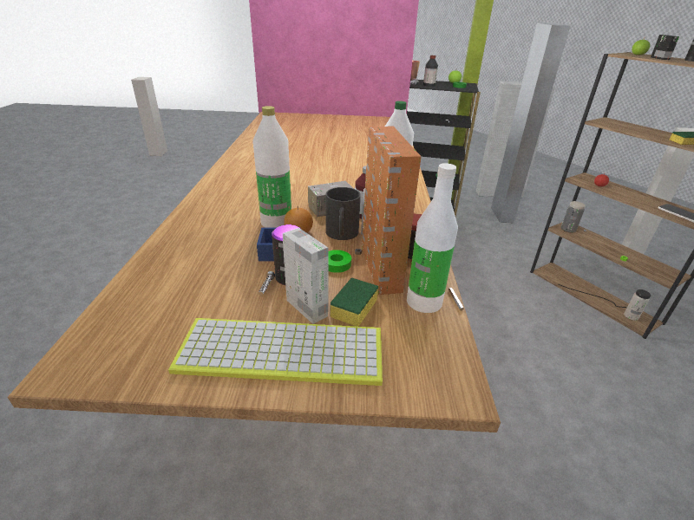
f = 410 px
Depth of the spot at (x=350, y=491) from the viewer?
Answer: 128.1 centimeters
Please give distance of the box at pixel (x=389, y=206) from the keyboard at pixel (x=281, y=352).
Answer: 33.2 centimeters
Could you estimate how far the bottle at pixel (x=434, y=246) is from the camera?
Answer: 75.0 centimeters
